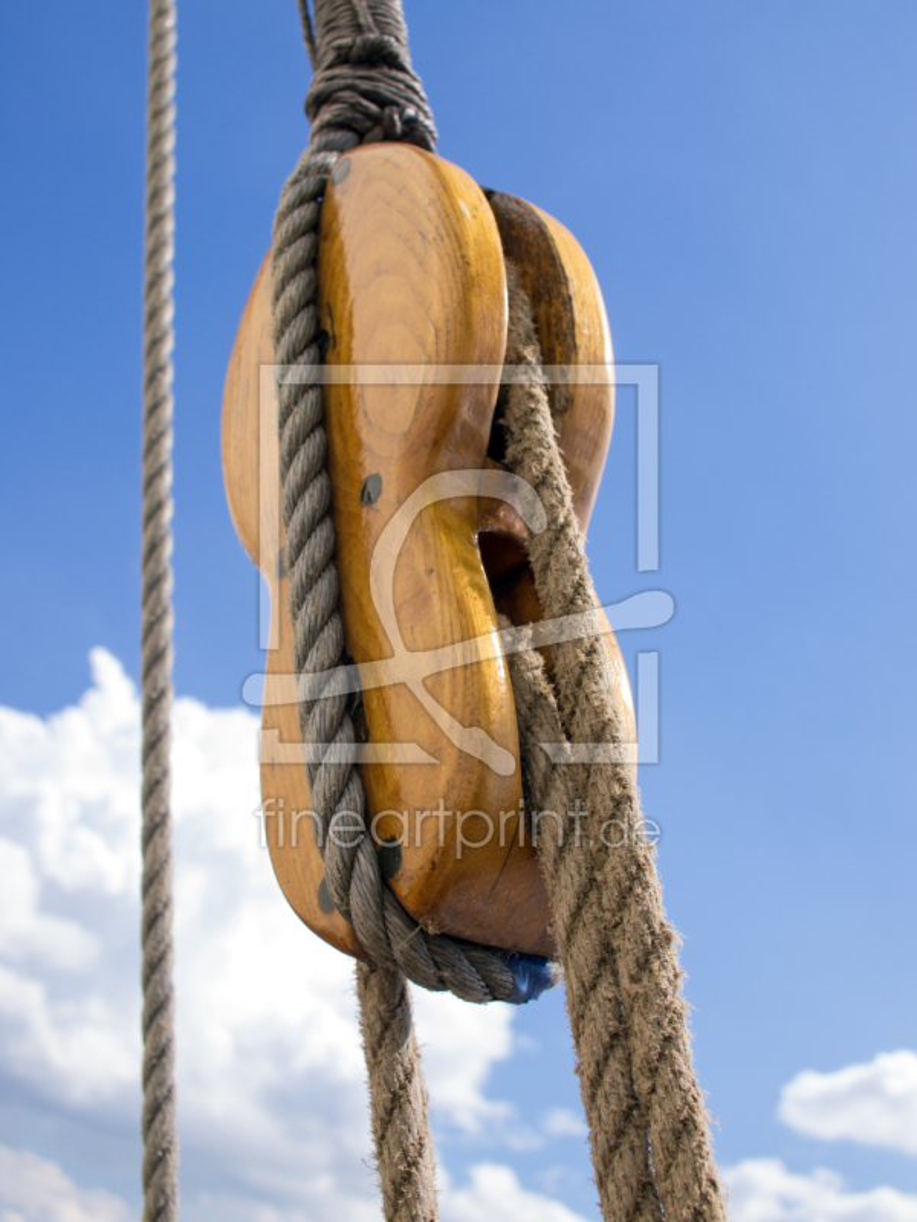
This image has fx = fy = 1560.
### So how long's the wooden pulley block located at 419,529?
30.0 centimeters.

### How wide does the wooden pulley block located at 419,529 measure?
Approximately 13.6 centimeters.

